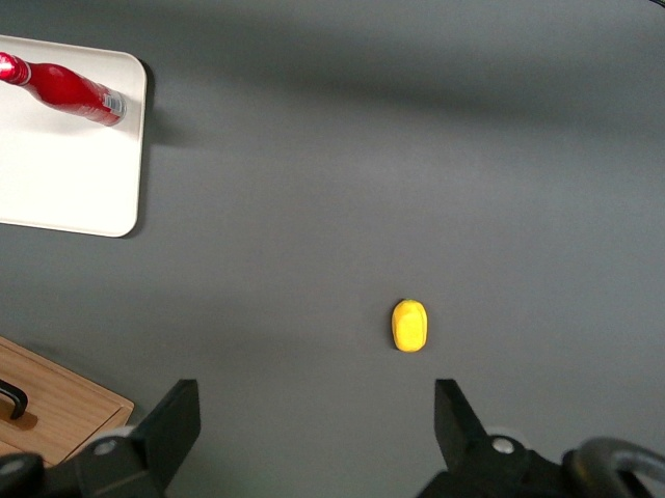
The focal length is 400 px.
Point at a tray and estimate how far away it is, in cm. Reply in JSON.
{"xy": [70, 168], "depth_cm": 59.0}
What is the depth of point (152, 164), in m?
0.591
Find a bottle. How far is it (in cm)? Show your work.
Pixel: (60, 88)
Endpoints: (51, 107), (69, 69)
Apparent size = √((69 − 51)² + (107 − 69)²) = 42 px
Physical size ≈ 4.9 cm
Depth = focal length × physical size / apparent size = 400 × 4.9 / 42 = 46.7 cm
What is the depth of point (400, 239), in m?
0.609
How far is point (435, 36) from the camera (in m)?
0.573
